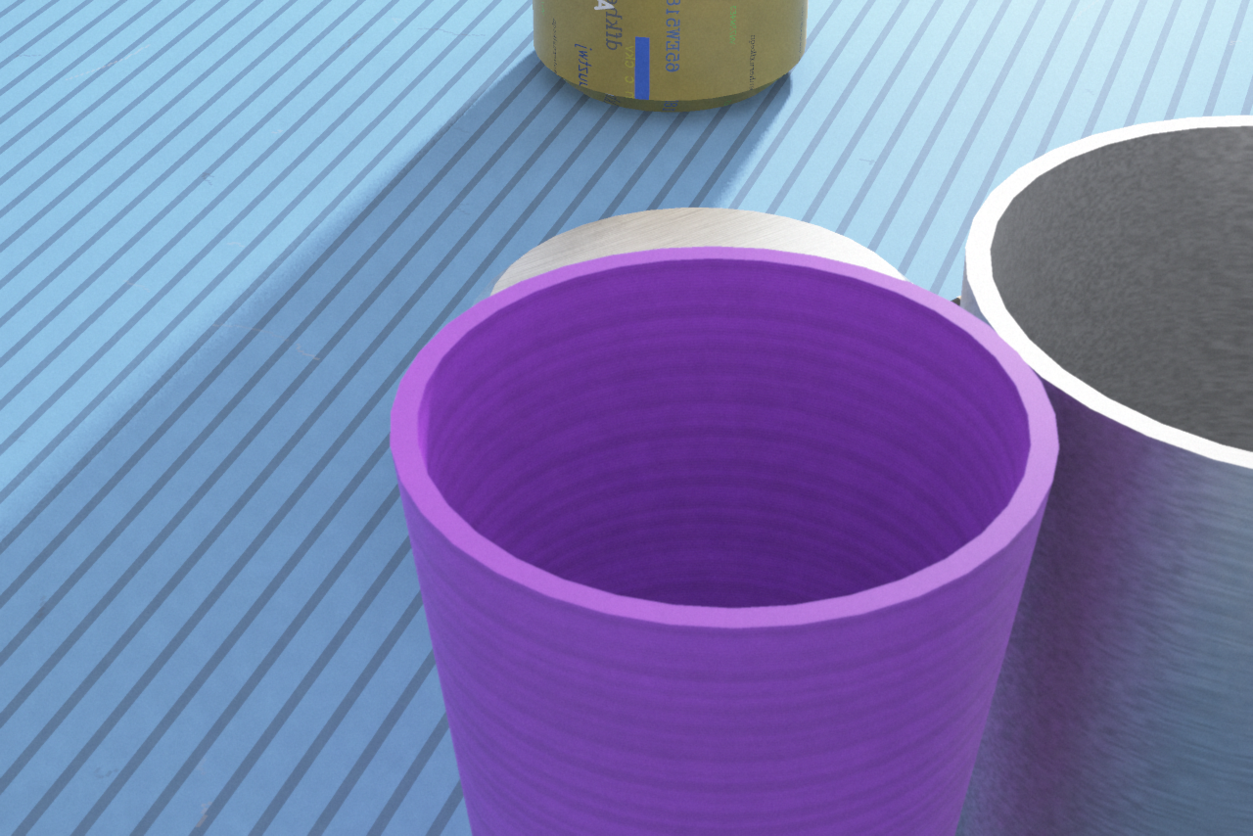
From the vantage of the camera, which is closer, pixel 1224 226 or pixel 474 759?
pixel 474 759

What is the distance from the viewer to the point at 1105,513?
263 mm

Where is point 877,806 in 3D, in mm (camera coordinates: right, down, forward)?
(27, 42, 244)

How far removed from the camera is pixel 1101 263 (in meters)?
0.32

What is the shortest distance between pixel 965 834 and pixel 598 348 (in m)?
0.09

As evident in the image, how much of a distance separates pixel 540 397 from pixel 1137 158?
0.10 m

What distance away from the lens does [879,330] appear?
0.28 meters

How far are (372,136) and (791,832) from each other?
0.31 meters

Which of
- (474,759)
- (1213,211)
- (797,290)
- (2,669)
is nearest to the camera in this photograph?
(474,759)

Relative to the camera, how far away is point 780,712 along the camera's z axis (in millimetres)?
228

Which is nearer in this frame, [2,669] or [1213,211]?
[1213,211]

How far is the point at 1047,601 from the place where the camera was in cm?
27.7

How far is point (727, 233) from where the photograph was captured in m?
0.42

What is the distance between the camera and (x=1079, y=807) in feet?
0.94

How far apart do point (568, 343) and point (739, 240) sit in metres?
0.14

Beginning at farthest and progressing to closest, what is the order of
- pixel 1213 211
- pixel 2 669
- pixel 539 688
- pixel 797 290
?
pixel 2 669
pixel 1213 211
pixel 797 290
pixel 539 688

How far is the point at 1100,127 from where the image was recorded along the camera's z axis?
0.53 meters

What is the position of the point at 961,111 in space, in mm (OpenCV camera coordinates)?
(80, -73, 534)

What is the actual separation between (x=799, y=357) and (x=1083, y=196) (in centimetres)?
5.8

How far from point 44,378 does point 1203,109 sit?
0.28 meters

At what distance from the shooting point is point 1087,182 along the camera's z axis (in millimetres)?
313

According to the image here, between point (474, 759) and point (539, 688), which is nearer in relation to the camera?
point (539, 688)

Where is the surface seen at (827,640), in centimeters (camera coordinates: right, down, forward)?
(2.0, 2.2, 22.2)
